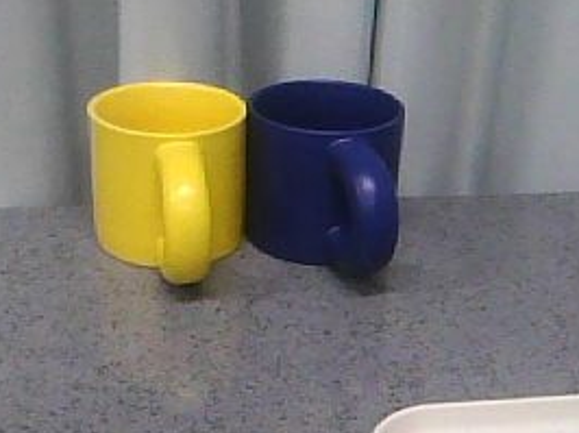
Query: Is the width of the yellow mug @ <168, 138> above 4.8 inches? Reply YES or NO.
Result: NO
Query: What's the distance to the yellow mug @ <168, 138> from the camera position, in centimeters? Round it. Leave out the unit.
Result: 56
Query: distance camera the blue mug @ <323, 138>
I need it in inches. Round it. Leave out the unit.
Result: 22
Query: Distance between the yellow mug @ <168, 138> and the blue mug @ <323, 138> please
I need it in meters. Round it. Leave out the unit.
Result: 0.08
